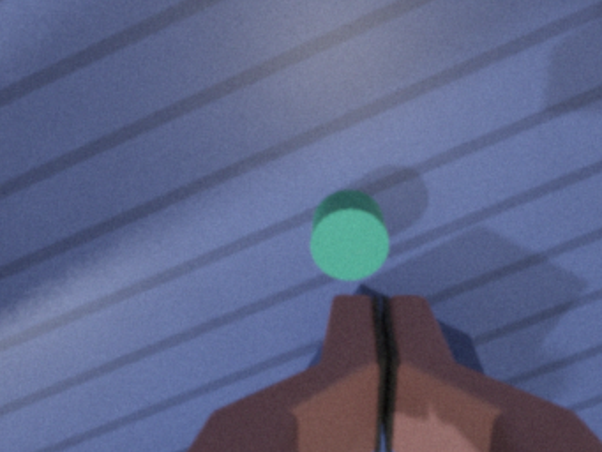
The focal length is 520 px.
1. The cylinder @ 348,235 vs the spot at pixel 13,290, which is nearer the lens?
cylinder @ 348,235
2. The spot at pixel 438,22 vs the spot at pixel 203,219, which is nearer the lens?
spot at pixel 438,22
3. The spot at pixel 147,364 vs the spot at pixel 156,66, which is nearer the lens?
spot at pixel 156,66
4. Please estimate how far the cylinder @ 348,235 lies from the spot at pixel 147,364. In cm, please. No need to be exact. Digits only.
12
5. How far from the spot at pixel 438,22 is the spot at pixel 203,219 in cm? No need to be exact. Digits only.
12
